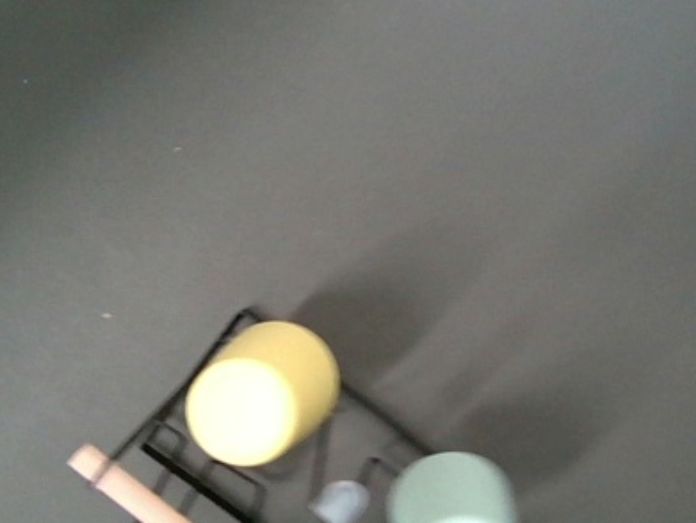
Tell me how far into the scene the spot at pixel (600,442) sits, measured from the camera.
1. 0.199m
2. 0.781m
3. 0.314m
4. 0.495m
4
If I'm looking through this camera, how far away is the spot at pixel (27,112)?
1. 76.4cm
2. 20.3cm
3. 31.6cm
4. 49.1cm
4
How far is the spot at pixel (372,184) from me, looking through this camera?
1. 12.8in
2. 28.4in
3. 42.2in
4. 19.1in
4
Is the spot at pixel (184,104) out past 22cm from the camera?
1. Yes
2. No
1
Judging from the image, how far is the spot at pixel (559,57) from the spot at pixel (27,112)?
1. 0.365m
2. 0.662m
1
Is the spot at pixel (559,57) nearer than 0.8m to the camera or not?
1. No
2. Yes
2
